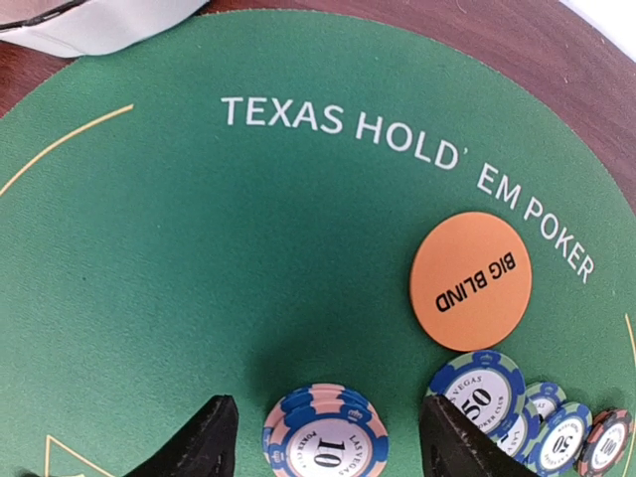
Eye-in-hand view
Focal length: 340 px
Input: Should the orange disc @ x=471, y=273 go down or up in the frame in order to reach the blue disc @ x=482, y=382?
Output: down
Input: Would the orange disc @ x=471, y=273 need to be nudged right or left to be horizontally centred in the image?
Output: left
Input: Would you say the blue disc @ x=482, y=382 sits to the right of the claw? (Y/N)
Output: Y
